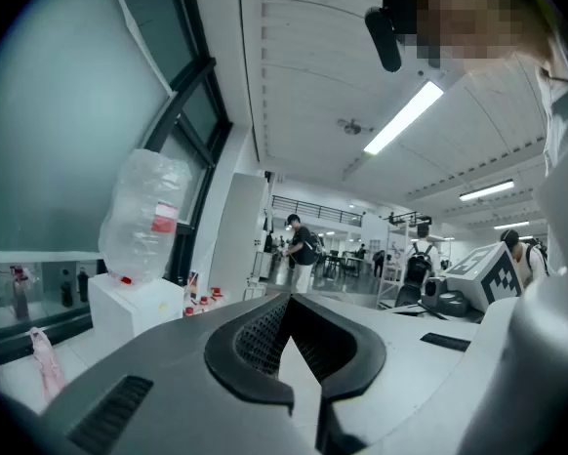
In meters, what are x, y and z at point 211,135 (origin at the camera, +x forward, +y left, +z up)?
(1.554, 0.918, 1.150)

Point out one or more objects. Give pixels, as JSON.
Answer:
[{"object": "dispenser", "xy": [132, 309]}]

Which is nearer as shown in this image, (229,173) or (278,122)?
(229,173)

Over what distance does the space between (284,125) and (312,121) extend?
1.454 ft

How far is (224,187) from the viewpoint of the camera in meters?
1.602

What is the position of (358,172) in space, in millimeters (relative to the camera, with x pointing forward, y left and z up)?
(2614, -1472, 1080)

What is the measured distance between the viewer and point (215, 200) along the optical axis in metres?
1.572

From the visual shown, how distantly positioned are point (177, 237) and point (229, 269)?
70.9cm

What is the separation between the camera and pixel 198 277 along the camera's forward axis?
1.284 metres

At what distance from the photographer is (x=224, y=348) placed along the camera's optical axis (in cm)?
4.7

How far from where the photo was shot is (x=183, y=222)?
1380mm

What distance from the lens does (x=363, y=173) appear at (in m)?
2.600

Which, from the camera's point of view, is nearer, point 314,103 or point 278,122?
point 314,103

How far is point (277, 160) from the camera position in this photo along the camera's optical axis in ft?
9.765

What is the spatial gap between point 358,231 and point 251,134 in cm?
421.5

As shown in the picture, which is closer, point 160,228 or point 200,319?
point 200,319

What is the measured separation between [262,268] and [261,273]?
7.7 cm

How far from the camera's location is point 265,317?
2.99 inches
